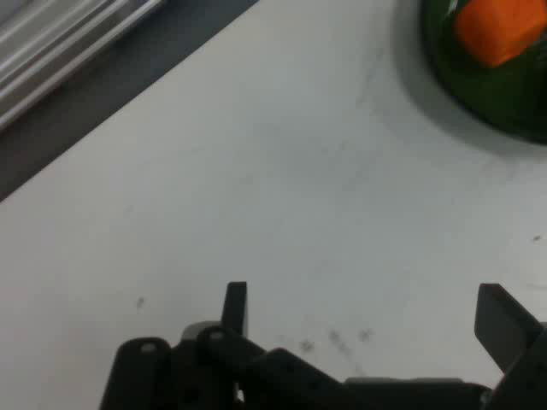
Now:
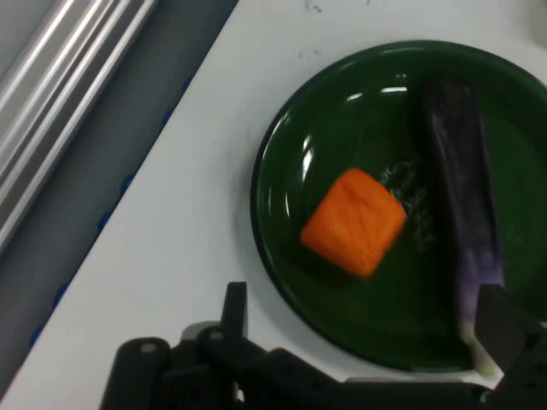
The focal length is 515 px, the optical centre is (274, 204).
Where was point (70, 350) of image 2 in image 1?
[233, 31]
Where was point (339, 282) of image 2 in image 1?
[455, 52]
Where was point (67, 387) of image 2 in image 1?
[223, 54]
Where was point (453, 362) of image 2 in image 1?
[522, 126]
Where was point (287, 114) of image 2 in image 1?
out of view
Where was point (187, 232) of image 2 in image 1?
out of view
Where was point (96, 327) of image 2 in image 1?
[257, 22]
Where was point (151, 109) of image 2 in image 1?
out of view
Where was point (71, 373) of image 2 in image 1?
[229, 46]
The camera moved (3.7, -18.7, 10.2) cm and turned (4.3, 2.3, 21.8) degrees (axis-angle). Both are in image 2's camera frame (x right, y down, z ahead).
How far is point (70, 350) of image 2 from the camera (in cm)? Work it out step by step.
In image 1: (233, 31)
Lens distortion: small
With the camera's turn undone = (233, 31) rotated by (-4.3, -2.3, -21.8) degrees = (160, 102)
Disparity in y = 102 - 350 = -248 px
Pixels from centre = 102 - 204 = -102 px
Depth = (focal length * move down - pixels from centre * move ahead) / disparity = (515 * (-18.7) - (-102) * 10.2) / (-248) = (-9630.5 - (-1040.4)) / (-248) = -8590.1 / (-248) = 34.6 cm
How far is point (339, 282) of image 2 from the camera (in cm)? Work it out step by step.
In image 1: (455, 52)
Lens distortion: small
With the camera's turn undone = (455, 52) rotated by (-4.3, -2.3, -21.8) degrees = (369, 44)
Disparity in y = 44 - 282 = -238 px
Pixels from centre = 44 - 204 = -160 px
Depth = (focal length * move down - pixels from centre * move ahead) / disparity = (515 * (-18.7) - (-160) * 10.2) / (-238) = (-9630.5 - (-1632)) / (-238) = -7998.5 / (-238) = 33.6 cm
